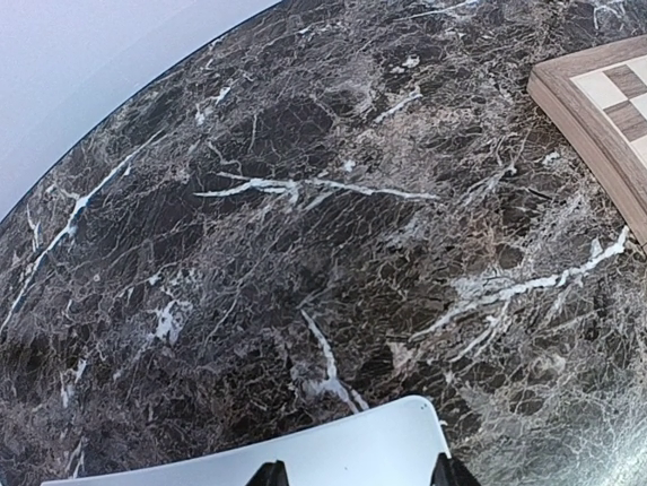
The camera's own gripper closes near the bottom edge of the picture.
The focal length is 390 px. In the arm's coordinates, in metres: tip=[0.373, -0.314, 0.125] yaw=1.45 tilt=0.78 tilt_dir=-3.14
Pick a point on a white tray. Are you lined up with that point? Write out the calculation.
White tray: at (359, 469)
Where the gripper would land if lowered vertically: (386, 443)
Error right in the image ≈ -0.014 m
Error up in the image ≈ -0.015 m
Image right, in the arm's axes = (cos(yaw), sin(yaw)) = (cos(1.45), sin(1.45)) = (0.121, 0.993)
Image up, in the arm's axes = (-sin(yaw), cos(yaw)) = (-0.993, 0.121)
Move = error right × image right + error up × image up = -0.014 × (0.121, 0.993) + (-0.015) × (-0.993, 0.121) = (0.013, -0.016) m
New position = tip + move = (0.373, -0.314) + (0.013, -0.016) = (0.386, -0.330) m
Length of the move = √(0.013² + (-0.016)²) = 0.021 m
Lined up (within 0.02 m)? 0.021 ≥ 0.02, so no
